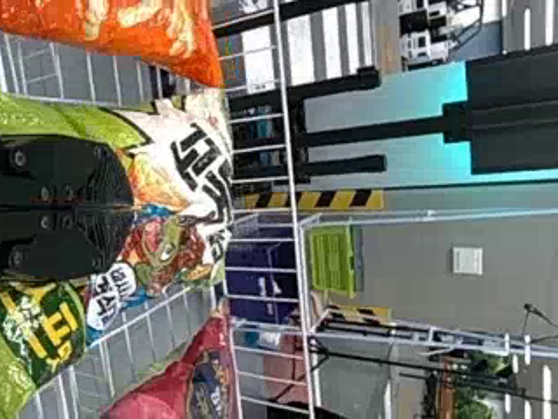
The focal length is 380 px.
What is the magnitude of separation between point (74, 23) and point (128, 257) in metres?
0.127

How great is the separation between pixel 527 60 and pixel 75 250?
4.057ft

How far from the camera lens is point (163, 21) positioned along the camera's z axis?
0.766ft

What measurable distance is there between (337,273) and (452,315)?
631mm

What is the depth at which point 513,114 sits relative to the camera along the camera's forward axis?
1.021m

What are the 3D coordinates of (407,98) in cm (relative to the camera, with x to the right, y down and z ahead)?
(62.3, -54.1, 186.9)

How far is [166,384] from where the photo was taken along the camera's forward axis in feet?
0.807

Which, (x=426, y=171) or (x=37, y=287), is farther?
(x=426, y=171)

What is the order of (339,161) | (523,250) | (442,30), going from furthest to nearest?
(442,30), (523,250), (339,161)

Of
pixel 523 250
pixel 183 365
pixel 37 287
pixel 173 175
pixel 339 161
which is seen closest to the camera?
pixel 37 287

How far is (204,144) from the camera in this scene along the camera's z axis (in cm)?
27.0

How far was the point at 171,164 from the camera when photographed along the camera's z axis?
0.779ft

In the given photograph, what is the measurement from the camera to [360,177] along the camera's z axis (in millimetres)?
2010

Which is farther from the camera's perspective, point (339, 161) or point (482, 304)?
point (482, 304)

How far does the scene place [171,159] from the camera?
0.783 feet

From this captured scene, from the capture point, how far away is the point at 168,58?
0.262 metres

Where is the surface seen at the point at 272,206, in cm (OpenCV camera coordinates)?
(-3.6, -1.4, 204.2)

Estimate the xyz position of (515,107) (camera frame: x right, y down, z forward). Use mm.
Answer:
(620, -269, 1017)

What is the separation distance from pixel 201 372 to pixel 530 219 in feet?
6.024

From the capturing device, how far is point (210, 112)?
0.291 metres

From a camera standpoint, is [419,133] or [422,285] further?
[422,285]

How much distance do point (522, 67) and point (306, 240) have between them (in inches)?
41.08

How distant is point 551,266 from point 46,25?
2007mm
